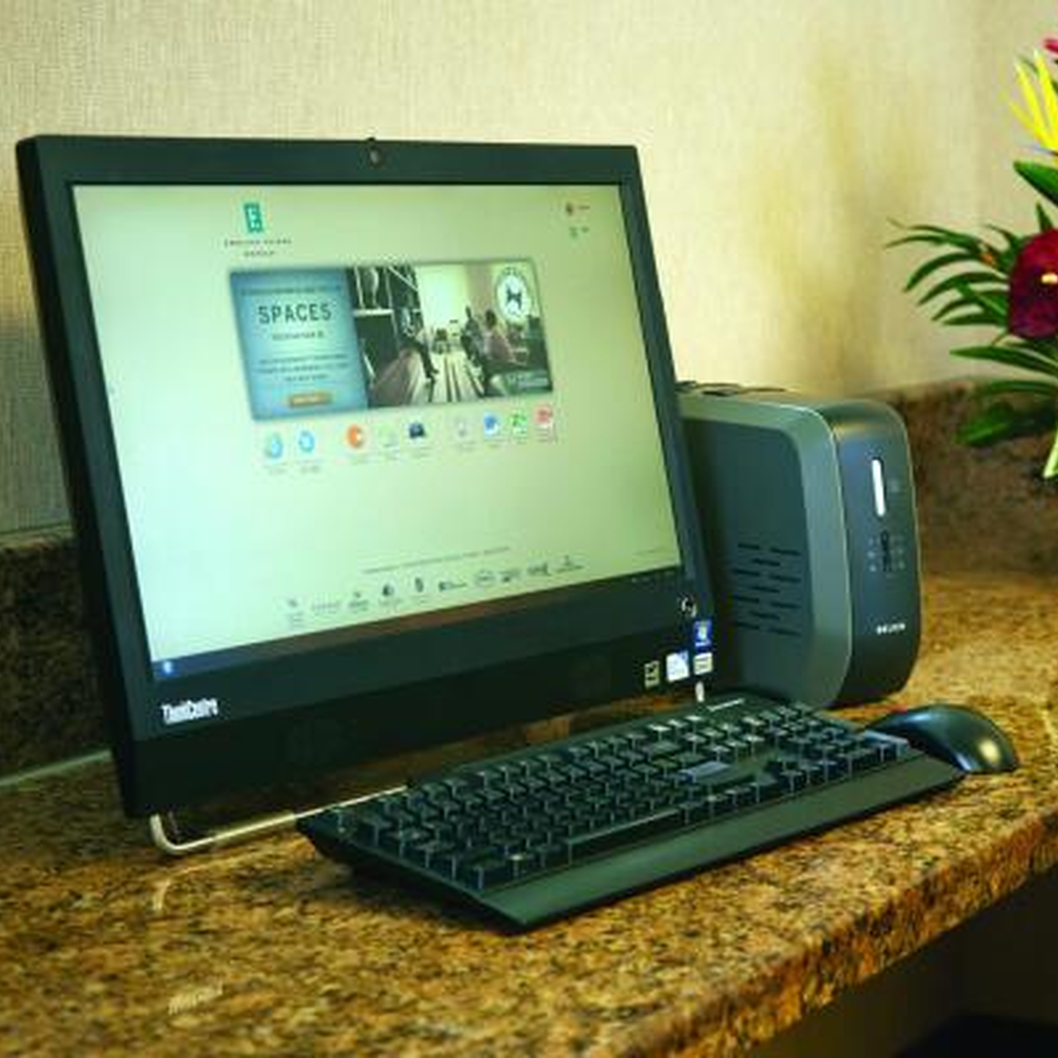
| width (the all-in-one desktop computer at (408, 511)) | 1.6ft |
